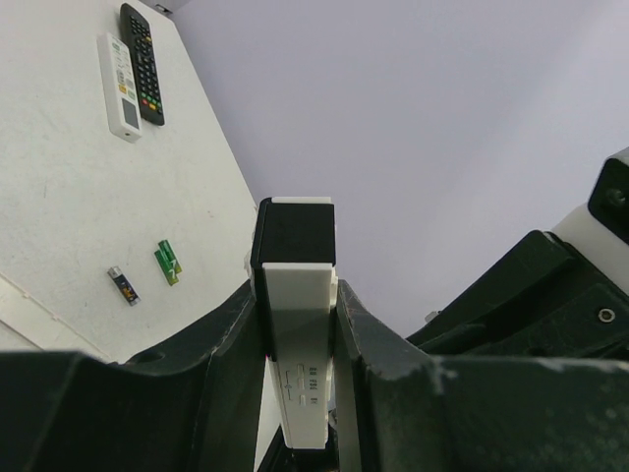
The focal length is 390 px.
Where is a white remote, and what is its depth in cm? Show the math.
Location: (119, 86)
Endpoints: (104, 89), (133, 85)
Size in the image = sqrt((133 - 104)**2 + (89 - 85)**2) = 29 px
Physical size ~ 3.6 cm
Distance from the camera = focal length * physical size / size in the image = 390 * 3.6 / 29 = 48.4 cm
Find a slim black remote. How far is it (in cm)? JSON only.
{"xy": [134, 25], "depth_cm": 55.1}
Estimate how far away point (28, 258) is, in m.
0.31
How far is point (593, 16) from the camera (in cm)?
62.5
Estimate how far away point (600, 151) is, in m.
0.66
